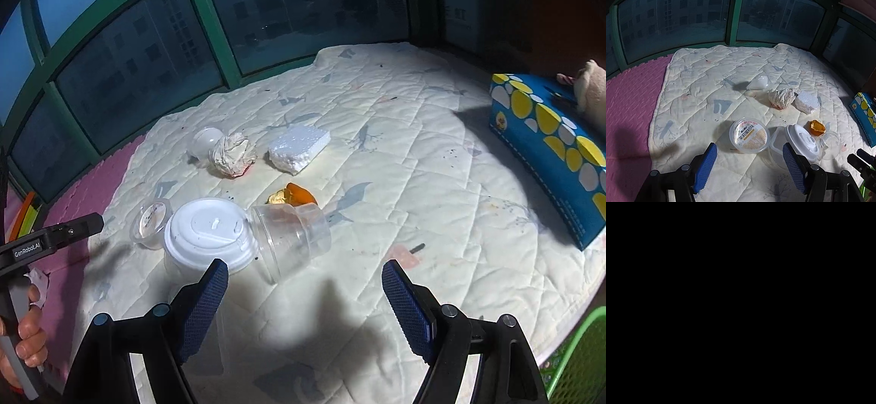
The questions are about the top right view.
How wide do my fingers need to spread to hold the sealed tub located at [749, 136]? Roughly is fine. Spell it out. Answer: Seven centimetres.
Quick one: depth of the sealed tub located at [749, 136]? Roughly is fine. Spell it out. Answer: Twenty centimetres.
